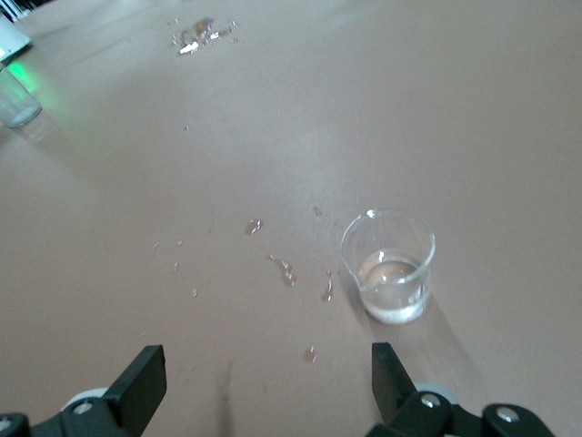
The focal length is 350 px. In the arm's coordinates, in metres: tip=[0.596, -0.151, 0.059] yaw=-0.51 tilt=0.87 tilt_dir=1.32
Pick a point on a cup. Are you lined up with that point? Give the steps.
Cup: pixel (386, 245)
Going straight down, the gripper lands at: (308, 388)
Error right in the picture ≈ 0.064 m
Error up in the picture ≈ 0.092 m
Picture right, in the arm's axes = (cos(yaw), sin(yaw)) = (cos(-0.51), sin(-0.51)) = (0.873, -0.488)
Picture up, in the arm's axes = (-sin(yaw), cos(yaw)) = (0.488, 0.873)
Move = error right × picture right + error up × picture up = 0.064 × (0.873, -0.488) + 0.092 × (0.488, 0.873) = (0.101, 0.049) m
New position = tip + move = (0.596, -0.151) + (0.101, 0.049) = (0.697, -0.102) m
Length of the move = √(0.101² + 0.049²) = 0.112 m
Lined up (within 0.02 m)? 0.112 ≥ 0.02, so no
